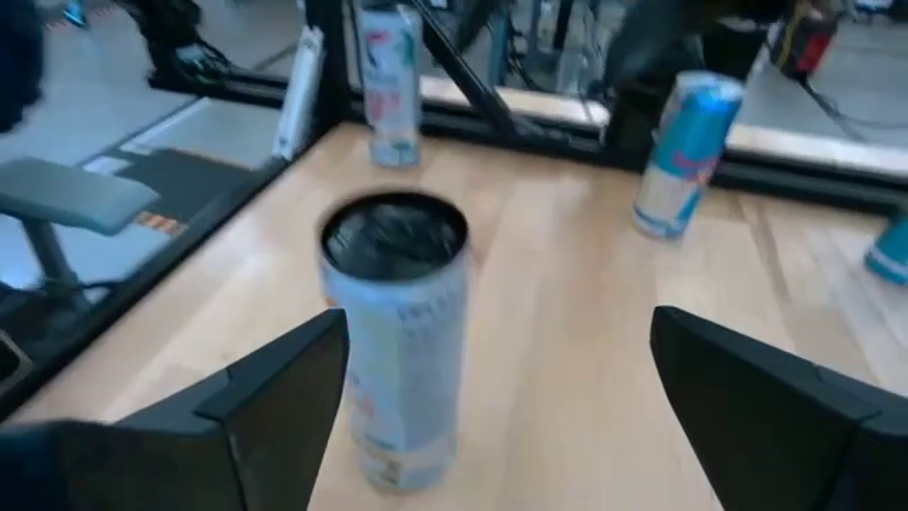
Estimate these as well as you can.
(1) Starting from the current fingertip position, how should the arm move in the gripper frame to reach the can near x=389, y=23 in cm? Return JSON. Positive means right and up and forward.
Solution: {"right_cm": -6.6, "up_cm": 10.3, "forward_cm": 35.3}
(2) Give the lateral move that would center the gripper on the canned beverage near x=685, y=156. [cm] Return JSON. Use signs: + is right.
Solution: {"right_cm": 17.8}
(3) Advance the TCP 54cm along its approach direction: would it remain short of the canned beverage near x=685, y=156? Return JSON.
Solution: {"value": false}
